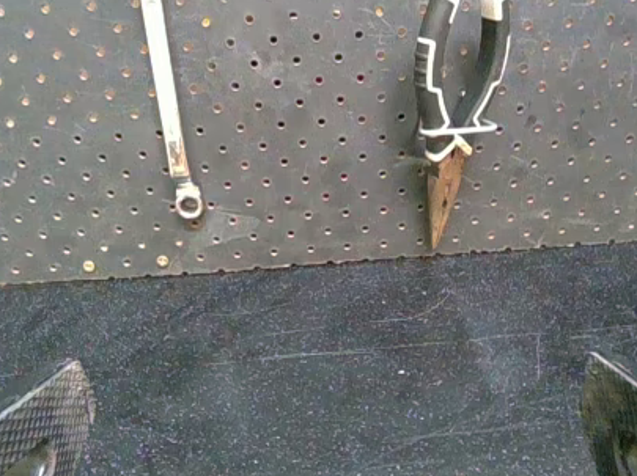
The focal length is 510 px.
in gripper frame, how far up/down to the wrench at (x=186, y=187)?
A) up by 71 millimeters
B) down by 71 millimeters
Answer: B)
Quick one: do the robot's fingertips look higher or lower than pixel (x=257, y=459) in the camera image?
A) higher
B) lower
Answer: A)
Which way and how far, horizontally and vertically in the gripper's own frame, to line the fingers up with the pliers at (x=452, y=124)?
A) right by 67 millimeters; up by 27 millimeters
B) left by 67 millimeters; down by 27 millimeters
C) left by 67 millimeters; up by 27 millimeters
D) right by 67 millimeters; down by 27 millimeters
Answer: D)
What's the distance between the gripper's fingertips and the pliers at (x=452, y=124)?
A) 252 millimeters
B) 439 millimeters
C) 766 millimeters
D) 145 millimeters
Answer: A)
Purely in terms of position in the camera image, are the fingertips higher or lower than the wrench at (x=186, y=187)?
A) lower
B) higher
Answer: A)
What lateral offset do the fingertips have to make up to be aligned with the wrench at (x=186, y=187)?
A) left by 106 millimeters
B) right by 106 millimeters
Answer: A)
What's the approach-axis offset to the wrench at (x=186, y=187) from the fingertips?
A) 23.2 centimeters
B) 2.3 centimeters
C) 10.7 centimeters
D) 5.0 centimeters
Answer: A)
